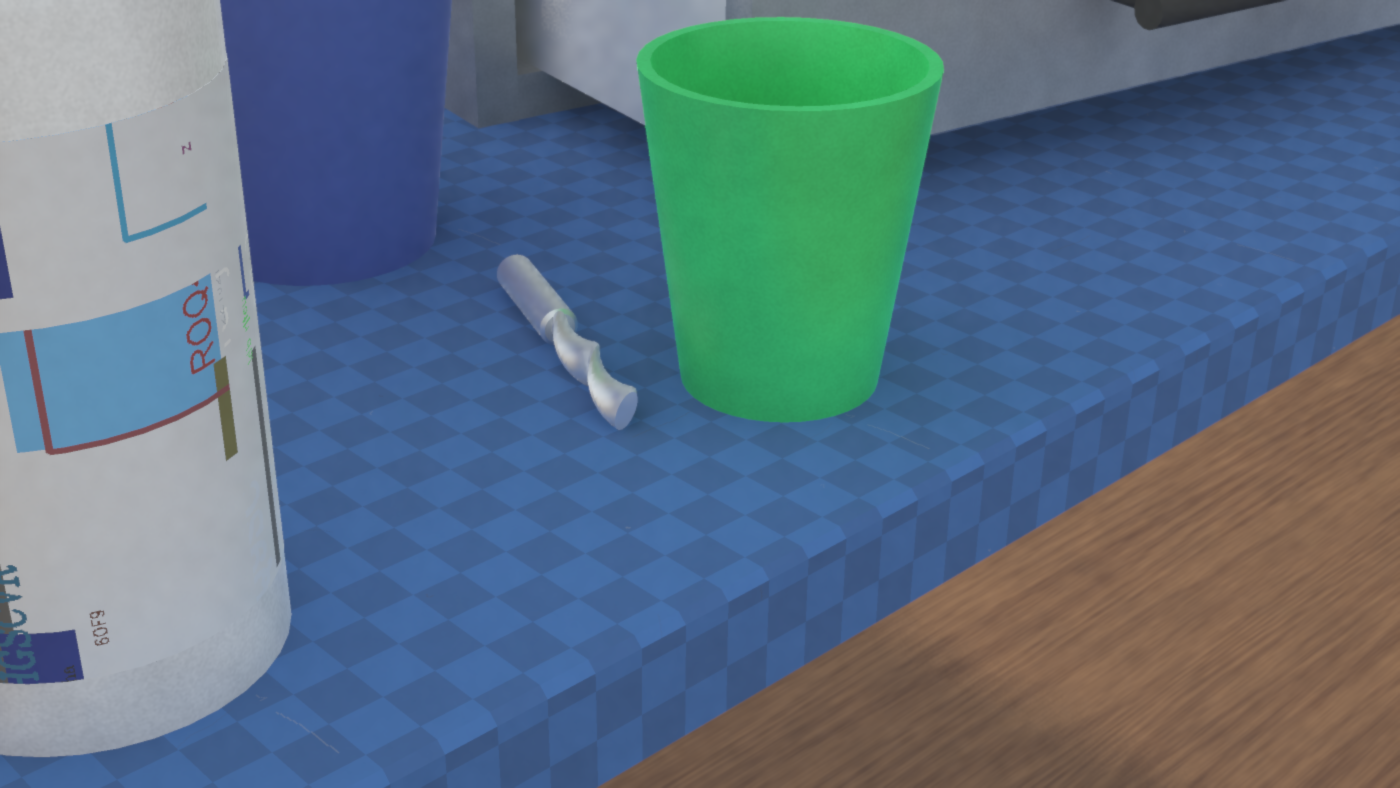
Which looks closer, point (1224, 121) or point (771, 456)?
point (771, 456)

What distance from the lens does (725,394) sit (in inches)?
15.89

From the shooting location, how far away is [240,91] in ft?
1.43

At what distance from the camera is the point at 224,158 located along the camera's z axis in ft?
0.93

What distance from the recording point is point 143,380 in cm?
27.7

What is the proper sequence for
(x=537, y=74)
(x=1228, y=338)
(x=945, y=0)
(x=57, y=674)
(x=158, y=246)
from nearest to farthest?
1. (x=158, y=246)
2. (x=57, y=674)
3. (x=1228, y=338)
4. (x=945, y=0)
5. (x=537, y=74)

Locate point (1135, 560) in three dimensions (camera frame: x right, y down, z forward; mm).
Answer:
(372, 142, 1542)

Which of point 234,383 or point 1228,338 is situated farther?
point 1228,338

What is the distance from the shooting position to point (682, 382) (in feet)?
1.38

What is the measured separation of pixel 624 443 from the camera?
0.39 meters

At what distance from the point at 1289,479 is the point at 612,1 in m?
1.28

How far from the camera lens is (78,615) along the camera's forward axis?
0.29 m

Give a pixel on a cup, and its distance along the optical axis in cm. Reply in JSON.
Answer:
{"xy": [785, 203], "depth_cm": 37.1}

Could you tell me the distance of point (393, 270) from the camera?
47.4 centimetres

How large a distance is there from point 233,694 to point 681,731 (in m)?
0.09

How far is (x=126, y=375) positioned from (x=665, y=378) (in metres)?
0.17

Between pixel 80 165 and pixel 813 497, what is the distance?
6.73 inches

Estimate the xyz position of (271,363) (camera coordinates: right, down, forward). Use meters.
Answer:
(-0.101, -0.007, 0.426)
